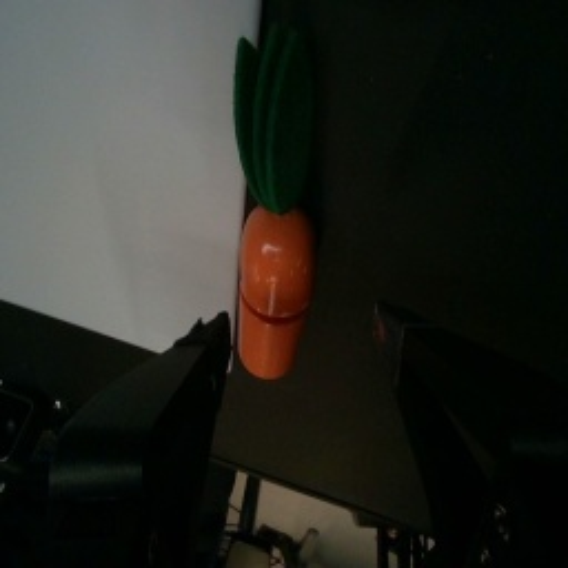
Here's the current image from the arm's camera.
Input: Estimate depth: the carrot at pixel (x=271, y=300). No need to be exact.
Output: about 17 centimetres
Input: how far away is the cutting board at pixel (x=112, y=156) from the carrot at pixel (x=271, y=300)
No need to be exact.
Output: about 11 centimetres
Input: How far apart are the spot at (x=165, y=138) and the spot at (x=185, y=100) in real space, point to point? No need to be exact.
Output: about 2 centimetres
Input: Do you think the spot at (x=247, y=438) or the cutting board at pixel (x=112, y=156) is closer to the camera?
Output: the cutting board at pixel (x=112, y=156)
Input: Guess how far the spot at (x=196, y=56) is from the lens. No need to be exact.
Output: about 15 centimetres
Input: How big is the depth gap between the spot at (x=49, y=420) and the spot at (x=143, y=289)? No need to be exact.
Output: about 11 centimetres
